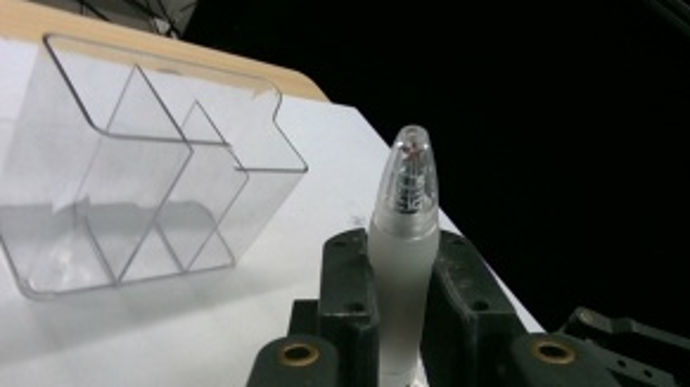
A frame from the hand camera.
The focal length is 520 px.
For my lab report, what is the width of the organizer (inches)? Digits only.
5.1
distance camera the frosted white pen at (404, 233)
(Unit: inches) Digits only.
3.6
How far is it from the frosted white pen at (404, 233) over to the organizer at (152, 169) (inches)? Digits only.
6.1
